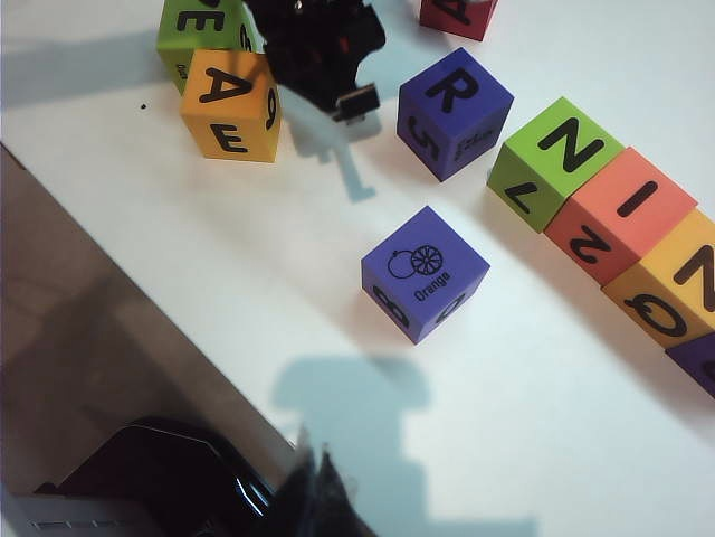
To center on the red block at pixel 470,22, the arm must translate right.
In the gripper's forward direction, the gap from the tips to the red block at pixel 470,22 measures 36.0cm.
To be level with the purple block at pixel 422,271, the gripper must still advance 17.7cm.
The side offset from the fingertips to the purple block at pixel 422,271 works out to 3.8cm to the right.
To line the gripper up with the red block at pixel 470,22 in its own frame, it must move 3.8cm up.
